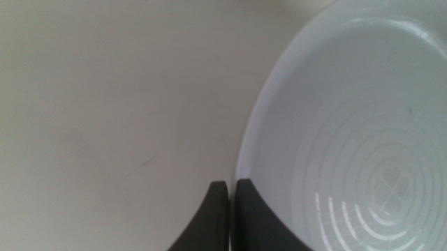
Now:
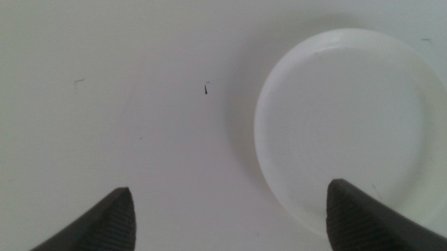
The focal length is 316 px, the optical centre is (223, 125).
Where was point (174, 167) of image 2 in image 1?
out of view
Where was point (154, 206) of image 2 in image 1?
out of view
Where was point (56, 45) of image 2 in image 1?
out of view
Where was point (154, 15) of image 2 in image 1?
out of view
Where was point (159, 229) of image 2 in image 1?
out of view
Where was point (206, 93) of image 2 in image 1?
out of view
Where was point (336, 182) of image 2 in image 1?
on the gripper
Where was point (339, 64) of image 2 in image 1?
out of view
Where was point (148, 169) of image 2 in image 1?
out of view
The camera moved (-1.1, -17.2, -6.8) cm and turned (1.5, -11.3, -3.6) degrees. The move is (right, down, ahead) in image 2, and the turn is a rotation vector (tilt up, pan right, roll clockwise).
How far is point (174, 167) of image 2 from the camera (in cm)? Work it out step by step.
Same point in image 1: out of view, so can't triangulate
Depth by eye: about 27.8 cm
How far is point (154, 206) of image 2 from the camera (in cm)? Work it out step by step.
Same point in image 1: out of view, so can't triangulate
Depth by eye: about 27.2 cm
